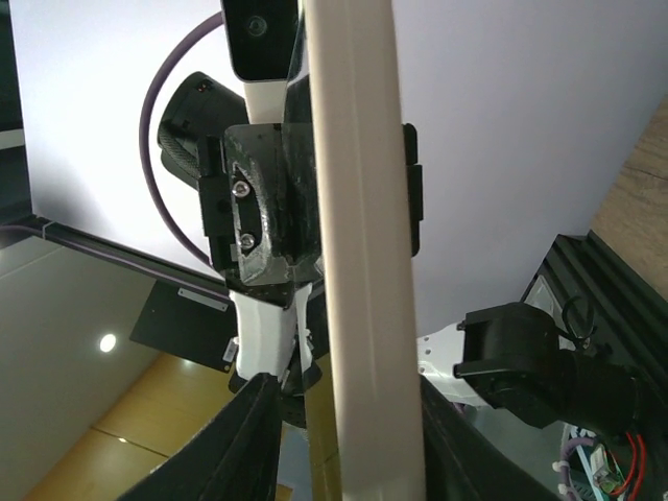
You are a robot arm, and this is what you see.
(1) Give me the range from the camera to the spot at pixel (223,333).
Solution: approx. 93.4 cm
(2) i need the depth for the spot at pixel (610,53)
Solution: approx. 50.5 cm
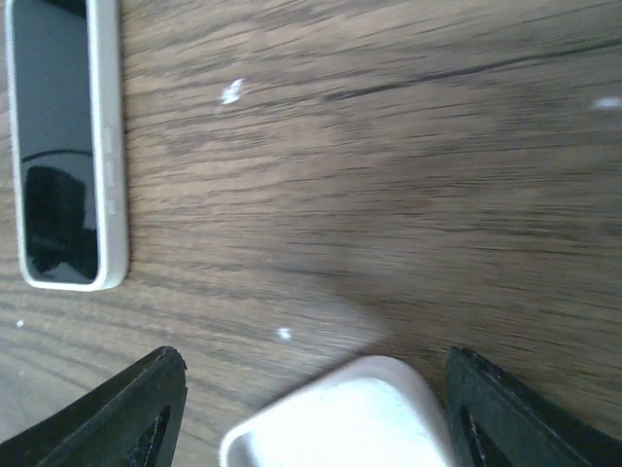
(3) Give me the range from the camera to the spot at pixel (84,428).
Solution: approx. 5.7 cm
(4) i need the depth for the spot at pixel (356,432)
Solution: approx. 11.3 cm
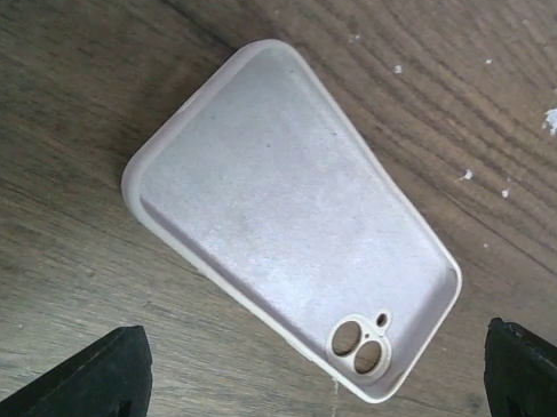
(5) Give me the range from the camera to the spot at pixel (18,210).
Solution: approx. 13.3 cm
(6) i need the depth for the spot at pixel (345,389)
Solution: approx. 20.4 cm
